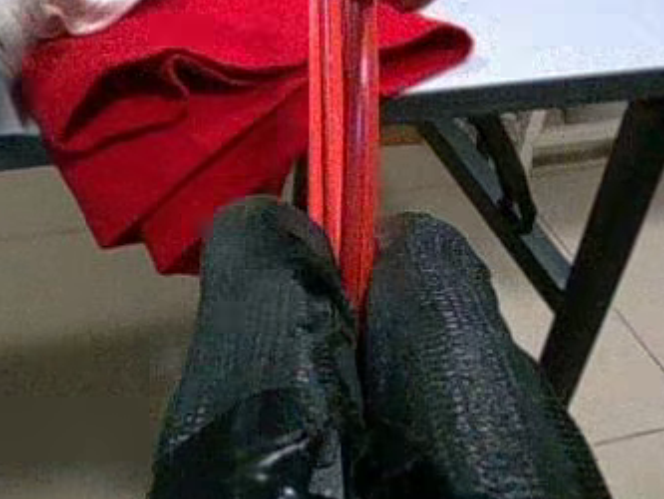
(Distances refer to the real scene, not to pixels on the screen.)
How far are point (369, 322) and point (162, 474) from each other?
2.4 centimetres

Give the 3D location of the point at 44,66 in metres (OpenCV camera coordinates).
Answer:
(-0.106, -0.067, 0.284)

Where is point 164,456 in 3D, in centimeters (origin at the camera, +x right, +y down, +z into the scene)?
(-1.3, 1.6, 6.3)

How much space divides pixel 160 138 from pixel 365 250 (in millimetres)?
219

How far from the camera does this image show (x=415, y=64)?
1.116 ft

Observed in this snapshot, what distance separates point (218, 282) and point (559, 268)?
551mm

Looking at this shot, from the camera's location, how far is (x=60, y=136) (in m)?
0.278

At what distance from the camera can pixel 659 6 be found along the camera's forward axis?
0.419 meters

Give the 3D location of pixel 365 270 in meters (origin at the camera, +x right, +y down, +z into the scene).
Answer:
(0.003, 0.002, 0.082)

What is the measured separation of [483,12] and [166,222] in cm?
19.9

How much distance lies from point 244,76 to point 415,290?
0.780 ft

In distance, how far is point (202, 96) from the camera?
29.4 cm

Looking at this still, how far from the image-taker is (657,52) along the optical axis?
0.379 meters

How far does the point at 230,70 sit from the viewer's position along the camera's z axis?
293mm

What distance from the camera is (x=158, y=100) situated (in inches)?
11.36

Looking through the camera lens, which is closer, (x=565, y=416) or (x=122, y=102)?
(x=565, y=416)

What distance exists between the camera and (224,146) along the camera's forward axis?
0.293 meters

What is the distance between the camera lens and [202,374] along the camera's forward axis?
0.214 feet

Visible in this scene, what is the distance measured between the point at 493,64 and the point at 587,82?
4.3cm
